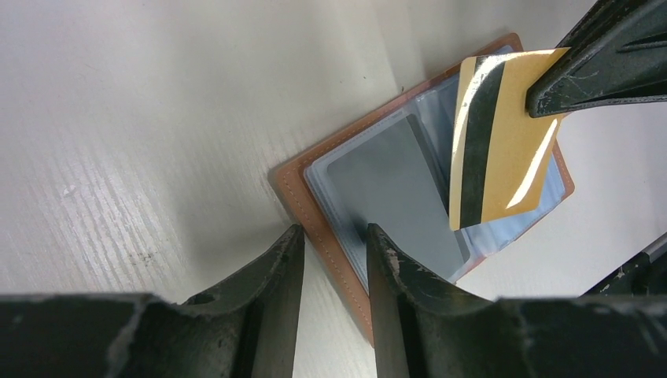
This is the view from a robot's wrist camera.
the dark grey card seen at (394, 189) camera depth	16.2 centimetres
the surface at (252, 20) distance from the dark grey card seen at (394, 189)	9.6 centimetres
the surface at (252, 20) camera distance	13.8 centimetres
